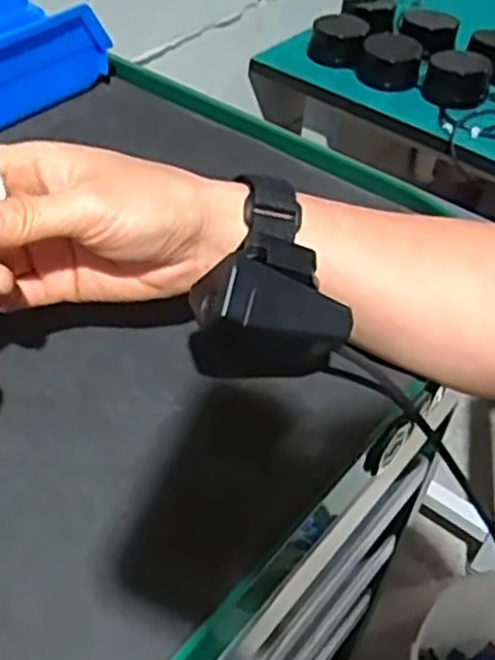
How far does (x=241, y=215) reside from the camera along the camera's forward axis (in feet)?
1.143

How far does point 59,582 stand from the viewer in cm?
30.0

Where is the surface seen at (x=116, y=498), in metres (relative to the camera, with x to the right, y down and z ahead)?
(-0.059, 0.075, 0.330)

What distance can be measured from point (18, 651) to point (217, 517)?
0.098m

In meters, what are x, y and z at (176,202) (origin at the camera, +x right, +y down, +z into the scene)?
(-0.032, -0.056, 0.332)

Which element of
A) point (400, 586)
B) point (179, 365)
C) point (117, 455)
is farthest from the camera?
point (400, 586)

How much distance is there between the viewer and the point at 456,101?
0.869 m

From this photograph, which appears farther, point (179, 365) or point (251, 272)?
point (179, 365)

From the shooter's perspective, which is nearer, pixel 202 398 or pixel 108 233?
pixel 108 233

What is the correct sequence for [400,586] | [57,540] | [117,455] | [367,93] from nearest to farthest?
[57,540] → [117,455] → [367,93] → [400,586]

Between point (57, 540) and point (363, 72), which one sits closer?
point (57, 540)

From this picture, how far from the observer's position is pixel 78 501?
32.8cm

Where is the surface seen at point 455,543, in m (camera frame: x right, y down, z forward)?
(0.338, 0.350, 1.248)

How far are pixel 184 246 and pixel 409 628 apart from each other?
1.003 m

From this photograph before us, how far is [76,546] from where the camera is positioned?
0.312 m

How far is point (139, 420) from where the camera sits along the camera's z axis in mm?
363

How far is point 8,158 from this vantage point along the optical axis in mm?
336

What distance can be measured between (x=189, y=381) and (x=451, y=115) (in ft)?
1.976

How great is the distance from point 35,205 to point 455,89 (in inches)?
26.52

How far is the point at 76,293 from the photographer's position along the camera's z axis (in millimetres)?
360

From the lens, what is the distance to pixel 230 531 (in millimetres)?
325

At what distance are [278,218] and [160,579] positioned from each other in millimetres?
167

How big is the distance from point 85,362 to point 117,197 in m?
0.104
